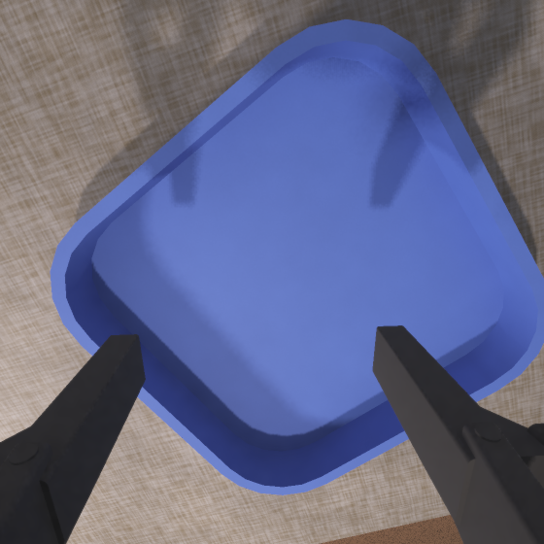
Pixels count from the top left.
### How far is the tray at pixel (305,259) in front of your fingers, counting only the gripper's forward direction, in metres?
0.068 metres.

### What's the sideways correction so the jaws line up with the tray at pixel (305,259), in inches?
Right by 1.0 inches.

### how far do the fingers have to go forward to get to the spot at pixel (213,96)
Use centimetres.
7.2 centimetres.

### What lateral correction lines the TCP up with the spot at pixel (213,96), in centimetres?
Left by 1.9 centimetres.

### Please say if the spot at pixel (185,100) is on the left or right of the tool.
Left.

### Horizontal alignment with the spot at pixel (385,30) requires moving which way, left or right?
Right.

